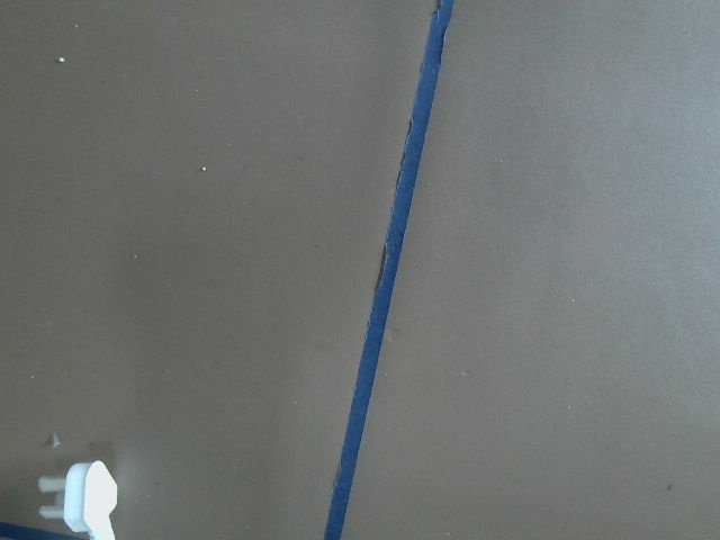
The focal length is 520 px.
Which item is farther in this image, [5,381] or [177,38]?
[5,381]

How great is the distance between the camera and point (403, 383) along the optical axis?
30.9 cm

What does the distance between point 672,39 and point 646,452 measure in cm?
23.8

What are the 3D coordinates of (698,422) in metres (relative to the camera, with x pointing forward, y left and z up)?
(0.309, -0.201, -0.092)

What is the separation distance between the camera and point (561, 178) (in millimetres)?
295

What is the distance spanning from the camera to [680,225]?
0.297 metres

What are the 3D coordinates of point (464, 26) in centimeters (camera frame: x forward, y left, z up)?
(28.7, -5.7, 13.4)

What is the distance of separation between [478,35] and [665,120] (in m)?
0.115

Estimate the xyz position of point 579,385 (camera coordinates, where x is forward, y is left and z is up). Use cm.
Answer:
(30.7, -12.9, -6.9)

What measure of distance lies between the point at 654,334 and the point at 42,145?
37.0 cm

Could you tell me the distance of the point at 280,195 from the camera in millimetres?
298

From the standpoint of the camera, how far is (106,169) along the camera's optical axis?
29.8 cm

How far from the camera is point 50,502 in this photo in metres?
0.318

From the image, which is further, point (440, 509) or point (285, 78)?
point (440, 509)

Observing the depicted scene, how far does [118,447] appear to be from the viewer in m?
0.315

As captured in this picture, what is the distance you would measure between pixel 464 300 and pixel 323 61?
158 mm

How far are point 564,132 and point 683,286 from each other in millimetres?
113

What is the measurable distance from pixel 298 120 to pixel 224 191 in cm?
5.9

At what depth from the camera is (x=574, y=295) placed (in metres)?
0.302

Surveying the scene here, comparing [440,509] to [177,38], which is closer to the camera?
[177,38]

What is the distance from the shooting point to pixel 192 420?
1.026ft
